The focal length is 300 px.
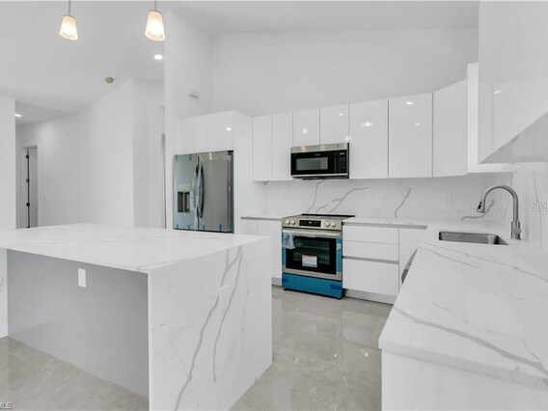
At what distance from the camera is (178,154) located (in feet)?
13.3

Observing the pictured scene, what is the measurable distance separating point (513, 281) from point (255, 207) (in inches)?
136

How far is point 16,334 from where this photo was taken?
2495mm

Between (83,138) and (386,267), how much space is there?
6653 mm

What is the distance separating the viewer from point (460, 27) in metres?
3.32

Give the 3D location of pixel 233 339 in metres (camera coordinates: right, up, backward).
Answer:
(-0.23, -0.76, -1.72)

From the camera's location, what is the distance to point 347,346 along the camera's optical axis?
2340mm

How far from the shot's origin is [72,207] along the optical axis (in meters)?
6.67

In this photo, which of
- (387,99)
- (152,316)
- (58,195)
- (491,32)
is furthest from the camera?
(58,195)

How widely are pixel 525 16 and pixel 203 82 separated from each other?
4.44m

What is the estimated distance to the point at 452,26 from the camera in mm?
3332

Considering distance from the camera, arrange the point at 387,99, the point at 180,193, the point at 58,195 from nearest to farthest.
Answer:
the point at 387,99
the point at 180,193
the point at 58,195

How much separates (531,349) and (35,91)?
737 centimetres

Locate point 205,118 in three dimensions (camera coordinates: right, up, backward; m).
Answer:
(-0.89, 1.14, -3.94)

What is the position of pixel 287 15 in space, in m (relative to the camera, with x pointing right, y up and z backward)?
(0.18, 2.35, -3.74)

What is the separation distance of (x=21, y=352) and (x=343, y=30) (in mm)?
4667

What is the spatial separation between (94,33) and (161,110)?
1.73m

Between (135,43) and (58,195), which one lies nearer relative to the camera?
(135,43)

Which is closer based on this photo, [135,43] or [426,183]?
[426,183]

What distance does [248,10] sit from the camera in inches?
147

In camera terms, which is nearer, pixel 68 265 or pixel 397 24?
pixel 68 265

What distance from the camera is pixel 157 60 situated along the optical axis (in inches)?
186

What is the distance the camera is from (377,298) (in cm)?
328
